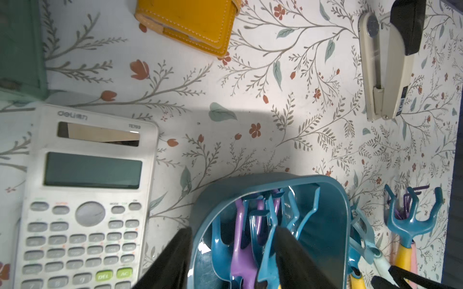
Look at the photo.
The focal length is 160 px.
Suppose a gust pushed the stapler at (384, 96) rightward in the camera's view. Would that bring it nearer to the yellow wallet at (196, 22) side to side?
no
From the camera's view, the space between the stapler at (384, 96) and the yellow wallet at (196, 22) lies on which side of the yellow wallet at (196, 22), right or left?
right
